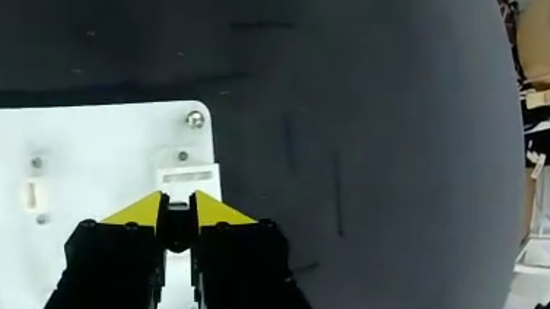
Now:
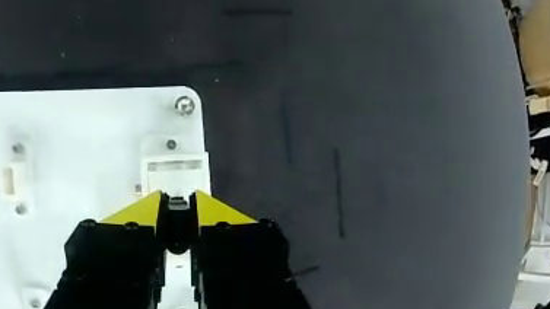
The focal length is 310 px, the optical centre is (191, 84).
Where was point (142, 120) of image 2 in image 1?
[154, 134]
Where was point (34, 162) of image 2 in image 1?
[53, 176]
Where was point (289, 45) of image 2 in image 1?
[292, 57]
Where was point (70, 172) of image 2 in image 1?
[88, 184]
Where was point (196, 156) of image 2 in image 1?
[207, 167]
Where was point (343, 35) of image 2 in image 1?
[343, 45]
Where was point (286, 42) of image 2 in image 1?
[289, 54]
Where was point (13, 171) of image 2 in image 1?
[34, 185]
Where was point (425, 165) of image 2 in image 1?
[421, 167]
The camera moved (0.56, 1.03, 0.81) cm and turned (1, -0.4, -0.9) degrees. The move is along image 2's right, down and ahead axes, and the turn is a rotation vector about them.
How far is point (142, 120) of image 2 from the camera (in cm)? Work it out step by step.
Match in image 1: (154, 134)
Lens distortion: small
Without the rotation = (154, 134) rotated by (-1, 0.4, 0.9) degrees = (155, 139)
Parallax in y = 139 - 120 = 19 px
Pixels from centre = 139 - 84 = 55 px
Depth = (focal length · move down - pixels from centre · move ahead) / parallax = (310 · 1.03 - 55 · 0.81) / 19 = (319.3 - 44.55) / 19 = 274.75 / 19 = 14.5 cm
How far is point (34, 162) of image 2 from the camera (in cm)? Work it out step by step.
Match in image 1: (53, 176)
Lens distortion: too large to triangulate
Depth by eye ≈ 13.6 cm
